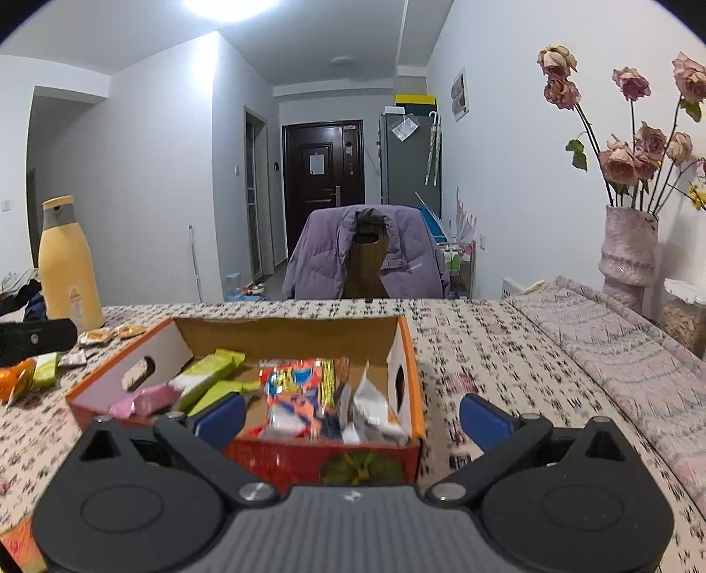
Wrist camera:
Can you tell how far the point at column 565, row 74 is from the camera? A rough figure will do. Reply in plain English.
About 37 cm from the camera.
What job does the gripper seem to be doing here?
Sorting packets at a box
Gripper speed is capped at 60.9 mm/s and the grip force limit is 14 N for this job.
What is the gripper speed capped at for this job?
The gripper speed is capped at 60.9 mm/s.
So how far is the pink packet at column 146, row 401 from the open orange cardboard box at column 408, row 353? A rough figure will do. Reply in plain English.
About 26 cm, straight-line.
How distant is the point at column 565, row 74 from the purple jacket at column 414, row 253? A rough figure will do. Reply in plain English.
I get 84 cm.
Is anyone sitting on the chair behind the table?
No, nobody is
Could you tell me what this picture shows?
A two-fingered gripper faces an open box of colourful packets on a patterned tablecloth, with a vase of flowers, a yellow bottle and a jacket-draped chair in a home behind it.
